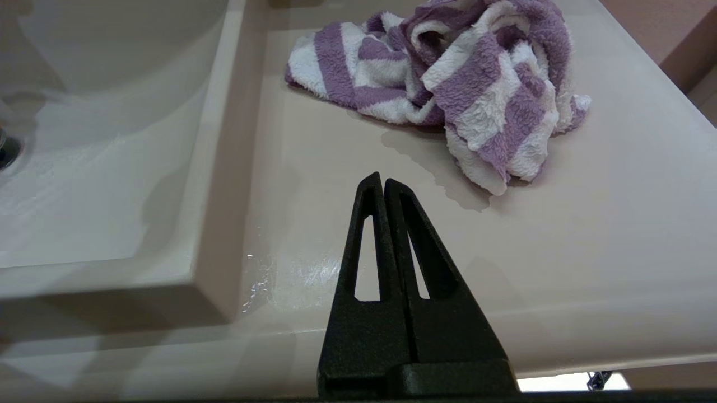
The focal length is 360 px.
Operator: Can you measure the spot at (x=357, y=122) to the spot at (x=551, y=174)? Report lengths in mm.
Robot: The distance is about 154 millimetres.
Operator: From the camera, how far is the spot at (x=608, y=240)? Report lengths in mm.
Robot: 232 millimetres from the camera.
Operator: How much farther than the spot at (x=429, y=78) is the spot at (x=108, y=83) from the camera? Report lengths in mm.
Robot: Approximately 161 millimetres.
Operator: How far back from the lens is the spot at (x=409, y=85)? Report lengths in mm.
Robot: 277 millimetres from the camera.
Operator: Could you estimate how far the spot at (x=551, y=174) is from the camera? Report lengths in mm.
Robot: About 262 millimetres from the camera.
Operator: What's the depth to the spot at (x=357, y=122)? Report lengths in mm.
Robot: Approximately 299 millimetres.
